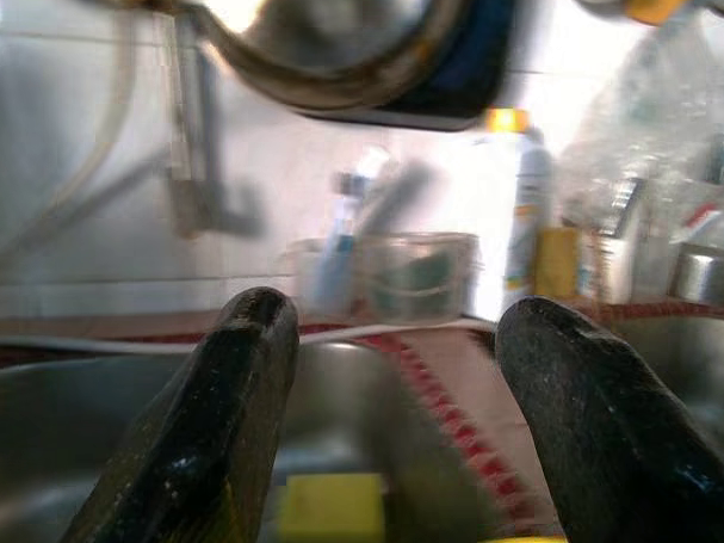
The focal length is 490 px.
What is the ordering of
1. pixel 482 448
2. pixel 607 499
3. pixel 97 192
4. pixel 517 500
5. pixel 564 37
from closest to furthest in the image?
pixel 607 499 → pixel 517 500 → pixel 482 448 → pixel 97 192 → pixel 564 37

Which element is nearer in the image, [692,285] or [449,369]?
[449,369]

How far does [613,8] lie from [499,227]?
0.319 metres

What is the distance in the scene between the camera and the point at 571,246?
0.607 metres

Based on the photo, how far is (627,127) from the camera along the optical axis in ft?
1.757

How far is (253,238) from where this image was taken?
537 mm

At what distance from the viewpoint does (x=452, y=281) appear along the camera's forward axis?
1.611ft

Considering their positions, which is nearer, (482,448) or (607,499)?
(607,499)

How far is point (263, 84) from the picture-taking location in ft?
1.518

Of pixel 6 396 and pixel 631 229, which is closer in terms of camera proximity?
pixel 6 396

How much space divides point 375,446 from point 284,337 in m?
0.432

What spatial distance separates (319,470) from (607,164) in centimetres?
46.3

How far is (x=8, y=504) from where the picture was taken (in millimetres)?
422

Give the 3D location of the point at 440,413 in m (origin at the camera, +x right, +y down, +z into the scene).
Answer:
(0.061, 0.110, 0.372)

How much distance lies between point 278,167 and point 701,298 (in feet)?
1.895

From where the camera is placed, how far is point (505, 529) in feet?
0.892

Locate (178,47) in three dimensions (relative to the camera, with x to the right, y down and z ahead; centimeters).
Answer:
(-17.0, -20.8, 44.6)

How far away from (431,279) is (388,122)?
0.625 ft

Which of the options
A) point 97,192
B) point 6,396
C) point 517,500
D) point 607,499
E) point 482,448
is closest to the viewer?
point 607,499

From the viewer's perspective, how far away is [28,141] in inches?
17.94

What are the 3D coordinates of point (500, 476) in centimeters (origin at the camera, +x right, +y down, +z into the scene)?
(8.7, 12.9, 30.1)

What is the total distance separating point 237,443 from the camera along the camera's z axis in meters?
0.061

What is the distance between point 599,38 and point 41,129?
0.620 m
